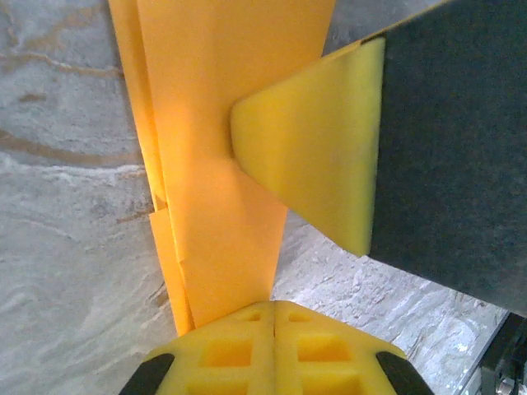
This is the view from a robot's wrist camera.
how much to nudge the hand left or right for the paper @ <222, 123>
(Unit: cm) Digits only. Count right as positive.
-1.2
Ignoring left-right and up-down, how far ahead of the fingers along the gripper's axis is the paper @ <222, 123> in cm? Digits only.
0.7
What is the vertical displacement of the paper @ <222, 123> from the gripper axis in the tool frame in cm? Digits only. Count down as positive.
-5.5
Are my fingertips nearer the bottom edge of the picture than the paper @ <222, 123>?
yes
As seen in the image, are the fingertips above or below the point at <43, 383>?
above
